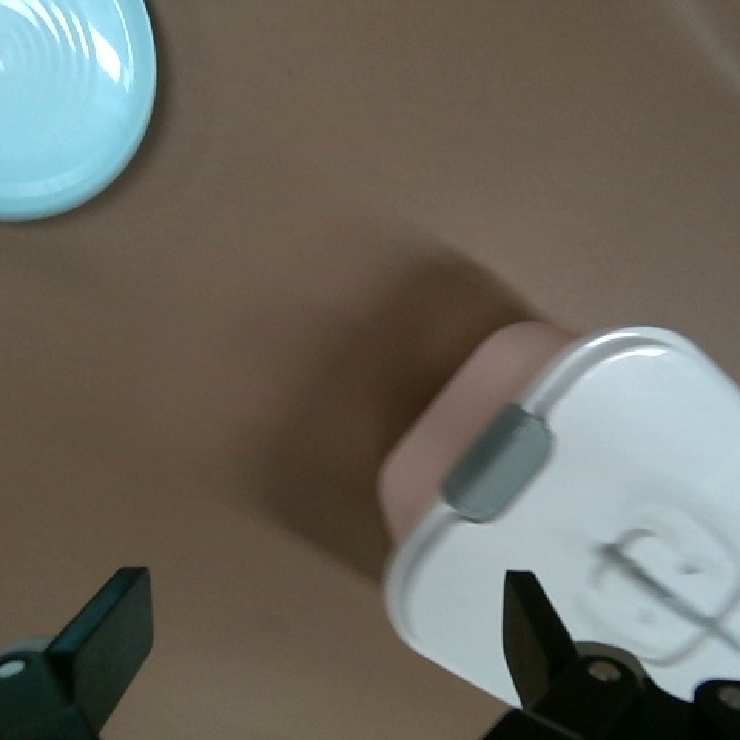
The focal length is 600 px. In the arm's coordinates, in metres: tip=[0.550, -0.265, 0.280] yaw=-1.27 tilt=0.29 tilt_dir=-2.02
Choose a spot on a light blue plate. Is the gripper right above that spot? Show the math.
Light blue plate: at (8, 107)
Going straight down, the gripper lands at: (265, 356)
Gap right in the image ≈ -0.140 m
Gap up in the image ≈ 0.165 m
Image right, in the arm's axes = (cos(yaw), sin(yaw)) = (cos(-1.27), sin(-1.27)) = (0.296, -0.955)
Image up, in the arm's axes = (-sin(yaw), cos(yaw)) = (0.955, 0.296)
Move = gap right * image right + gap up * image up = -0.140 * (0.296, -0.955) + 0.165 * (0.955, 0.296) = (0.116, 0.183) m
New position = tip + move = (0.550, -0.265) + (0.116, 0.183) = (0.666, -0.082) m
Length of the move = sqrt(0.116^2 + 0.183^2) = 0.217 m
Lined up (within 0.02 m)? 0.217 >= 0.02, so no
